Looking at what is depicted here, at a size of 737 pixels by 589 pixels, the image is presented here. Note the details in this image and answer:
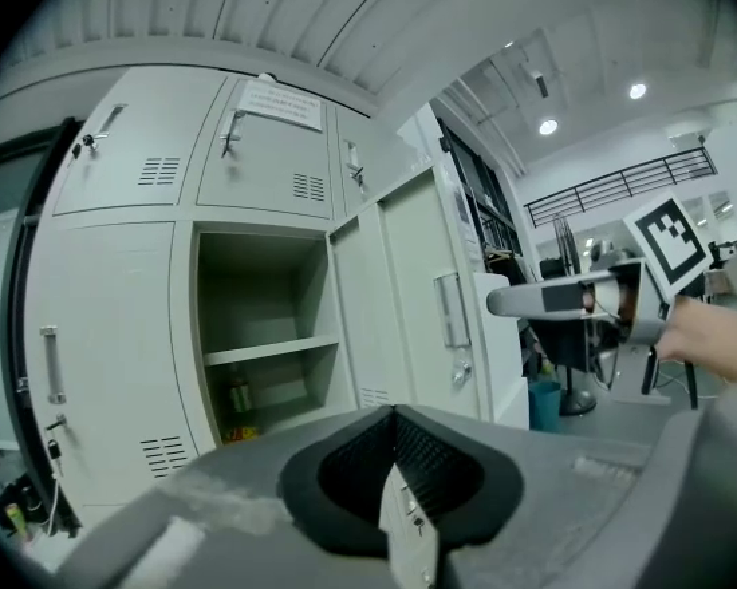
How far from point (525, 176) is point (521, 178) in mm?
147

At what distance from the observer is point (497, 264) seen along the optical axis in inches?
68.86

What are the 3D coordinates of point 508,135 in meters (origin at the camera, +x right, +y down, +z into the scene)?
(3.421, -4.100, 3.672)

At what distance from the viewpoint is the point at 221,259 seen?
1.421 ft

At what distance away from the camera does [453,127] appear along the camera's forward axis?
3.252 metres

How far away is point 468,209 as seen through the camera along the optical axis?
1.830 meters

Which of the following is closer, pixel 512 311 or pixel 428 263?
pixel 512 311

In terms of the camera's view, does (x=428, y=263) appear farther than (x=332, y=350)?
No

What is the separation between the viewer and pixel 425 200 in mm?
255

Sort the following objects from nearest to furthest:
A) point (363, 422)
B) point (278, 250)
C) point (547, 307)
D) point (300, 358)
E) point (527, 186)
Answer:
point (363, 422)
point (547, 307)
point (278, 250)
point (300, 358)
point (527, 186)

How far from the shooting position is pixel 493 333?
0.617 metres

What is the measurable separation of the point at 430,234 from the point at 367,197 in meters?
0.293

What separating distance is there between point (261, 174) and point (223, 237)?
13.8 centimetres

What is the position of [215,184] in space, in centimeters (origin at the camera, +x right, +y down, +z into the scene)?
(-26.7, -19.1, 28.7)

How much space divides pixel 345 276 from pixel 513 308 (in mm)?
304

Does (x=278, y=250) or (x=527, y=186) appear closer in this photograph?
(x=278, y=250)

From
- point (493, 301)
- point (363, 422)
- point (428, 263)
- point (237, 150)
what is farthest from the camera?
point (237, 150)

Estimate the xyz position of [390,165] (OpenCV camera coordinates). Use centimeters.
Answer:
(6.2, -40.3, 56.9)

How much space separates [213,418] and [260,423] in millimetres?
297

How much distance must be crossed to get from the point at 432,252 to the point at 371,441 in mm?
228

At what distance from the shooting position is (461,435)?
0.065 metres

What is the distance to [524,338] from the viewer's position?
4.573 feet

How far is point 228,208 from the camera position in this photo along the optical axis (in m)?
0.296
